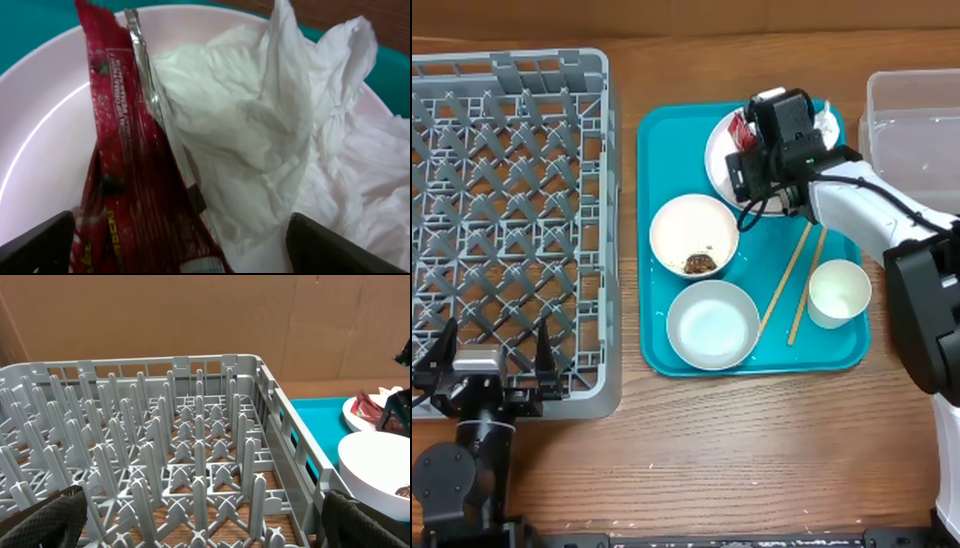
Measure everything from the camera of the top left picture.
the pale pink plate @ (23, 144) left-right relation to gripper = left
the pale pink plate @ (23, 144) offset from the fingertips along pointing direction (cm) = 1.9
